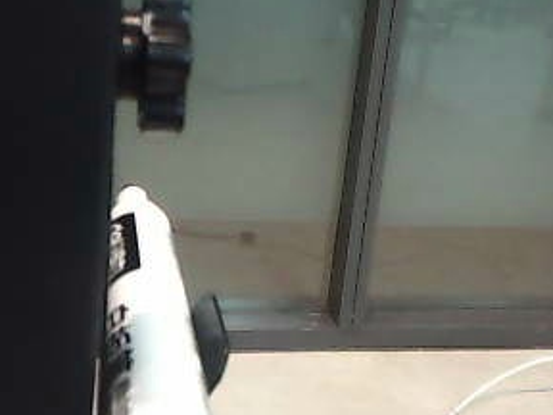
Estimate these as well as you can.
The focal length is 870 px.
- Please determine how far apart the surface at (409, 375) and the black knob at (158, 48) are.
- ~1.73 metres
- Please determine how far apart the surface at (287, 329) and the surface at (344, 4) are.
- ~0.66 metres
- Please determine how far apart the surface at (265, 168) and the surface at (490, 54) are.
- ~0.48 metres
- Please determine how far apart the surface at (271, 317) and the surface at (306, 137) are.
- ~0.39 metres
